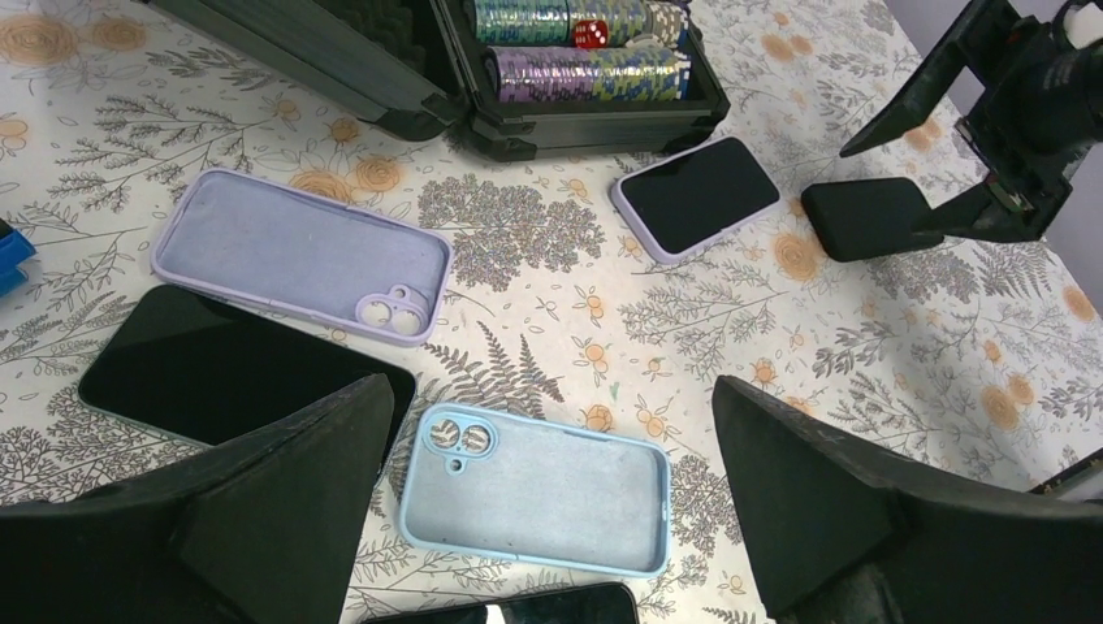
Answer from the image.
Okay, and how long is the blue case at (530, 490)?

Approximately 15.2cm

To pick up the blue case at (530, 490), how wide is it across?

Approximately 7.6cm

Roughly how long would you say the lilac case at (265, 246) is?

Approximately 15.3cm

